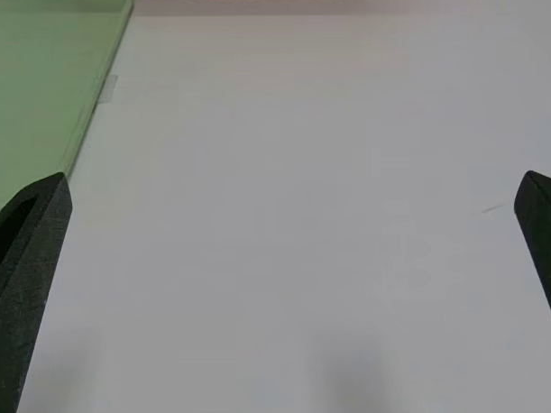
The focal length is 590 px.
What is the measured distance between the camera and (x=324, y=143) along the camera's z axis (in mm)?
308

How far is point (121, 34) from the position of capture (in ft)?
1.257

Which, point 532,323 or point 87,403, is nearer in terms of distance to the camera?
point 87,403

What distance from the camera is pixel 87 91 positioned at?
0.338 metres

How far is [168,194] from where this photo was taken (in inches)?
10.85

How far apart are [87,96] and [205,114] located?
72 mm

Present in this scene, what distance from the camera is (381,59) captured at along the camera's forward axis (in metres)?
0.374

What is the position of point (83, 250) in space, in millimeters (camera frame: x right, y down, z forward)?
(-83, 19, 247)

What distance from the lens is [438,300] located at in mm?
232

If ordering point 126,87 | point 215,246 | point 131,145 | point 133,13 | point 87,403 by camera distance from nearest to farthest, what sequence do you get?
point 87,403
point 215,246
point 131,145
point 126,87
point 133,13

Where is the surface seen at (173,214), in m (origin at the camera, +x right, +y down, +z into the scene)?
(-0.047, 0.004, 0.265)

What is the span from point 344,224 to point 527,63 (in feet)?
0.631

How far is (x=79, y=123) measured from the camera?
303mm

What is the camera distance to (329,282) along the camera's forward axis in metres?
0.237

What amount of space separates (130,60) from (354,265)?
21.0cm

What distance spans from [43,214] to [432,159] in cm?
23.2

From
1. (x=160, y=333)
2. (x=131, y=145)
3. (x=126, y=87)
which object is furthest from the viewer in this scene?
(x=126, y=87)

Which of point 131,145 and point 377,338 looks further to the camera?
point 131,145

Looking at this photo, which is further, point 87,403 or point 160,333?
point 160,333

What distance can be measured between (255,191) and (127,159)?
0.228 ft

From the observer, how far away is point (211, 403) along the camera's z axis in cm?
19.6

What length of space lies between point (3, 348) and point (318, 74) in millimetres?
301

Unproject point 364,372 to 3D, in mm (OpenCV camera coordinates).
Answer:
(31, 59, 207)
